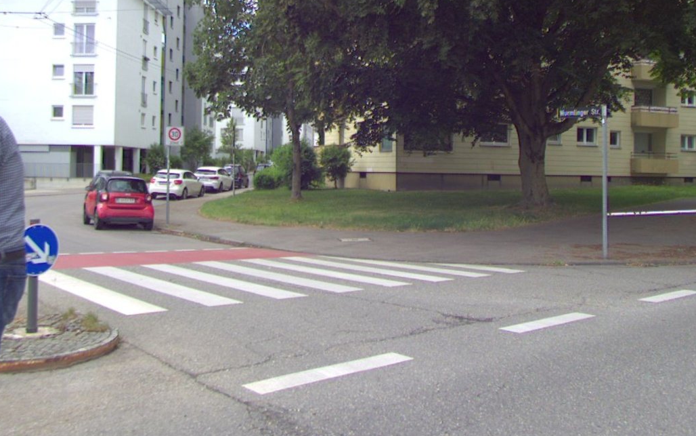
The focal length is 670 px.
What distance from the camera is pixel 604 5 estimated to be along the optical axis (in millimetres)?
15477

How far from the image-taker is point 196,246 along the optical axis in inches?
581

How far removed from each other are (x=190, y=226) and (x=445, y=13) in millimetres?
9048

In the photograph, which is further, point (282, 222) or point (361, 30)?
point (282, 222)

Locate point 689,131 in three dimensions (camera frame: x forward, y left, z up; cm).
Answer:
(4281, -2094, 520)

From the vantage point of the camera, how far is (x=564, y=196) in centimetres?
2858

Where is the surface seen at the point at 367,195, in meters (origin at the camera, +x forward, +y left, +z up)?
(28.59, -0.78, 0.92)

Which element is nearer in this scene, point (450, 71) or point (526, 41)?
point (526, 41)

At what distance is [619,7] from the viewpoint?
16174mm

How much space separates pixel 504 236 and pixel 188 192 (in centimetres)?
1996

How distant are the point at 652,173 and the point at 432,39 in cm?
3035

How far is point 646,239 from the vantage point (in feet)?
54.4

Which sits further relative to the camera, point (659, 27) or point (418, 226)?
point (418, 226)

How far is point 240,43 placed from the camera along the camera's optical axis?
2714 centimetres

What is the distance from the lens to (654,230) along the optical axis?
18239 millimetres

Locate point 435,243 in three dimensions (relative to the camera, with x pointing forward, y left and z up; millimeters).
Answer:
(15620, -1970, -524)

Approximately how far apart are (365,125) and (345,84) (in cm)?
331

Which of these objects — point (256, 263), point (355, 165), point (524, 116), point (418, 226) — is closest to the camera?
point (256, 263)

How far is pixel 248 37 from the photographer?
2608cm

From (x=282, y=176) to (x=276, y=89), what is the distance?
774cm

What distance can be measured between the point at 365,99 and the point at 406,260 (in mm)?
10124

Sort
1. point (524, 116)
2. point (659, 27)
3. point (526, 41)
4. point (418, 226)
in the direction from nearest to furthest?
point (659, 27), point (526, 41), point (418, 226), point (524, 116)

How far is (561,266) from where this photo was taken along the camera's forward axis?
1242 centimetres
